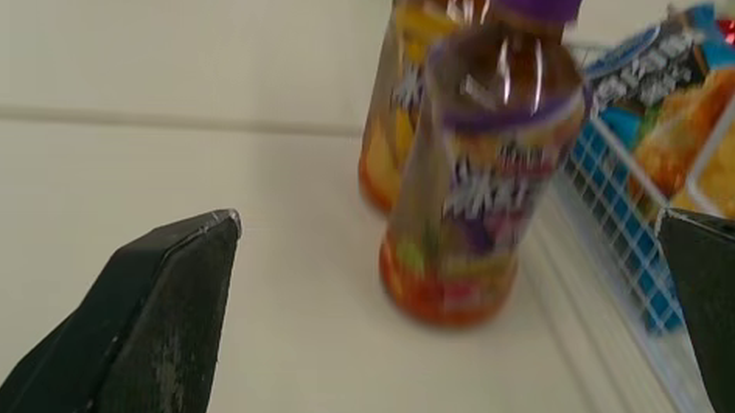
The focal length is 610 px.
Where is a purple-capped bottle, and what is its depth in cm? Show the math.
Position in the image: (505, 107)
Edges: (421, 119), (564, 155)
Span in pixels = √((564 - 421)² + (155 - 119)²) = 147 px
True span ≈ 5.3 cm
Distance = focal length × true span / span in pixels = 610 × 5.3 / 147 = 22.0 cm
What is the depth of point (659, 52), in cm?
32.7
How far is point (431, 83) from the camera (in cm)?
21.5
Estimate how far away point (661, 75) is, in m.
0.32
